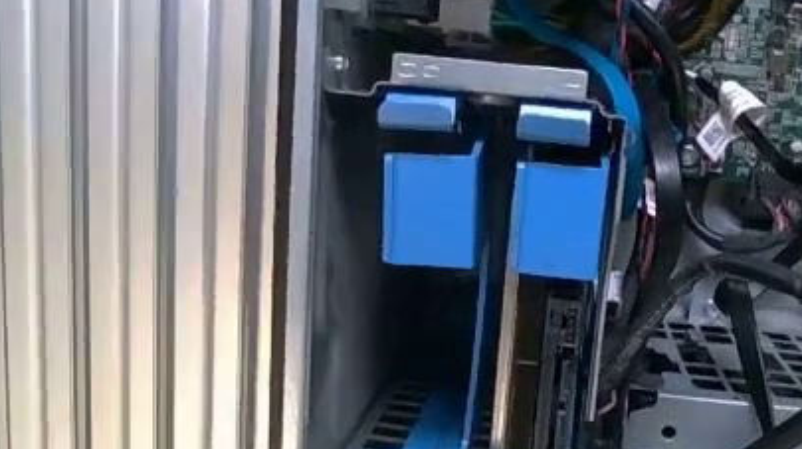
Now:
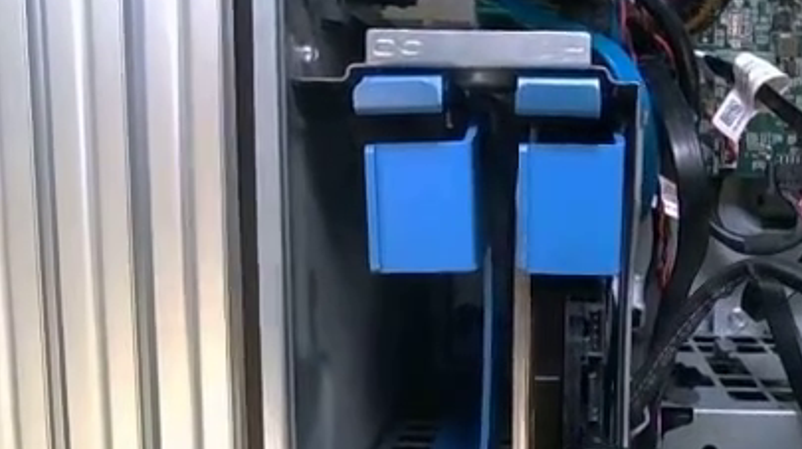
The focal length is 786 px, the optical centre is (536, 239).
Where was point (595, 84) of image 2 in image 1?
[587, 117]
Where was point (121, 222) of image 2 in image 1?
[148, 175]
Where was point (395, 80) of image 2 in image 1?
[415, 100]
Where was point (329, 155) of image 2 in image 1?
[352, 150]
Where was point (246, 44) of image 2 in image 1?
[289, 63]
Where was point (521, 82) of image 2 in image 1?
[524, 109]
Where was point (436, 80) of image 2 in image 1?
[451, 102]
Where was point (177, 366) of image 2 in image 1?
[192, 311]
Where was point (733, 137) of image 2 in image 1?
[714, 155]
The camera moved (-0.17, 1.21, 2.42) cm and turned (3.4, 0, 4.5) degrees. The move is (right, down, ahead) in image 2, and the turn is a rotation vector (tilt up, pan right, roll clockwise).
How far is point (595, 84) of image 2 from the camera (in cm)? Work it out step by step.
Match in image 1: (587, 117)
Lens distortion: small
Corrected for the turn = (587, 117) rotated by (-3.4, 0, -4.5) degrees = (579, 161)
Disparity in y = 161 - 84 = 77 px
Pixels from centre = 161 - 239 = -78 px
Depth = (focal length * move down - pixels from centre * move ahead) / disparity = (786 * 1.21 - (-78) * 2.42) / 77 = (951.06 - (-188.76)) / 77 = 1139.82 / 77 = 14.8 cm
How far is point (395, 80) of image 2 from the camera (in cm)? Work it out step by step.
Match in image 1: (415, 100)
Lens distortion: small
Corrected for the turn = (415, 100) rotated by (-3.4, 0, -4.5) degrees = (407, 157)
Disparity in y = 157 - 80 = 77 px
Pixels from centre = 157 - 239 = -82 px
Depth = (focal length * move down - pixels from centre * move ahead) / disparity = (786 * 1.21 - (-82) * 2.42) / 77 = (951.06 - (-198.44)) / 77 = 1149.5 / 77 = 14.9 cm
